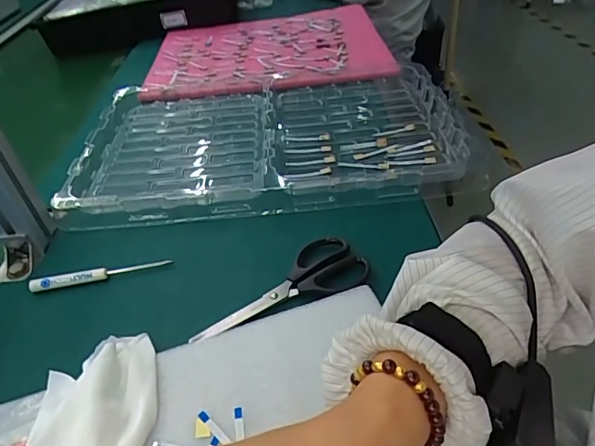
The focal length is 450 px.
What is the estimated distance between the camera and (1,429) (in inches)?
12.21

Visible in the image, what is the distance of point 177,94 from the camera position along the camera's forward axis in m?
0.722

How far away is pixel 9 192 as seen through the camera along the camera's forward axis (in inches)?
16.98

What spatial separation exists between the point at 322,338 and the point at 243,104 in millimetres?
438

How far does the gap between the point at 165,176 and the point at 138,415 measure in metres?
0.322

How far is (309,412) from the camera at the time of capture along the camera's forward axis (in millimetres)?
315

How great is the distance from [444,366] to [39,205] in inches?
16.85

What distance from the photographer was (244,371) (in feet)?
1.120

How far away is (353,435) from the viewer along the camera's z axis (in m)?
0.213

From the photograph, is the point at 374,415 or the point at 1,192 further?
the point at 1,192

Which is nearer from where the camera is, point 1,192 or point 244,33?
point 1,192

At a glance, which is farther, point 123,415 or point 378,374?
point 123,415

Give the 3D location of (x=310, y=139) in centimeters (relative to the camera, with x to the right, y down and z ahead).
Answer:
(1.7, -10.9, 58.7)

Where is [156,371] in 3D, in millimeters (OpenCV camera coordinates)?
(-105, 112, 341)

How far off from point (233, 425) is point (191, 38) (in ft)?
2.774

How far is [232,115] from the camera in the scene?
2.156 ft

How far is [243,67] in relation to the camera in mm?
782

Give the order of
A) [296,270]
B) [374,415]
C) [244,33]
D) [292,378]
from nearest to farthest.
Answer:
1. [374,415]
2. [292,378]
3. [296,270]
4. [244,33]

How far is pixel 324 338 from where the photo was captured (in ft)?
1.173

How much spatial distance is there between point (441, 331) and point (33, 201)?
413mm

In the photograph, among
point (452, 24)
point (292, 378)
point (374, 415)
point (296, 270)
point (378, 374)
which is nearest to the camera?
point (374, 415)

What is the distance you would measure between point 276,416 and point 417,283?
5.28 inches

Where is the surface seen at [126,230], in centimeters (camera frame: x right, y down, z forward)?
(-18.6, 0.9, 49.5)
